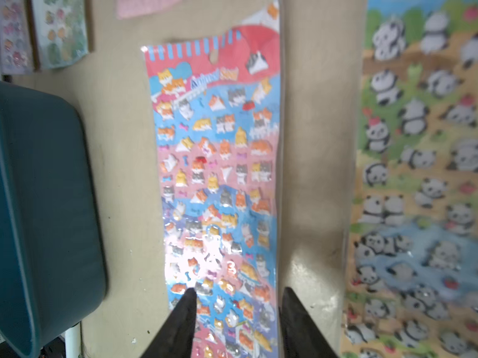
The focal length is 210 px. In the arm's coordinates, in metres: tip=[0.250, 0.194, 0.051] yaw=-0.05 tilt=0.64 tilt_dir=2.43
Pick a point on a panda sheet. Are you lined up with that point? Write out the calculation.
Panda sheet: pixel (443, 161)
Where the gripper would land if lowered vertically: (271, 268)
Error right in the image ~ 0.074 m
Error up in the image ~ 0.061 m
Image right, in the arm's axes = (cos(yaw), sin(yaw)) = (cos(-0.05), sin(-0.05)) = (0.999, -0.050)
Image up, in the arm's axes = (-sin(yaw), cos(yaw)) = (0.050, 0.999)
Move = error right * image right + error up * image up = 0.074 * (0.999, -0.050) + 0.061 * (0.050, 0.999) = (0.077, 0.057) m
Goal = tip + move = (0.250, 0.194) + (0.077, 0.057) = (0.327, 0.251) m
Distance to move = sqrt(0.077**2 + 0.057**2) = 0.096 m
Lined up (within 0.02 m)? 0.096 >= 0.02, so no
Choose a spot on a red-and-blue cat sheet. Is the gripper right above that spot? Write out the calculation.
Red-and-blue cat sheet: pixel (218, 161)
Where the gripper would land if lowered vertically: (271, 268)
Error right in the image ~ -0.034 m
Error up in the image ~ 0.061 m
Image right, in the arm's axes = (cos(yaw), sin(yaw)) = (cos(-0.05), sin(-0.05)) = (0.999, -0.050)
Image up, in the arm's axes = (-sin(yaw), cos(yaw)) = (0.050, 0.999)
Move = error right * image right + error up * image up = -0.034 * (0.999, -0.050) + 0.061 * (0.050, 0.999) = (-0.031, 0.063) m
Goal = tip + move = (0.250, 0.194) + (-0.031, 0.063) = (0.219, 0.257) m
Distance to move = sqrt((-0.031)**2 + 0.063**2) = 0.070 m
Lined up (within 0.02 m)? 0.070 >= 0.02, so no
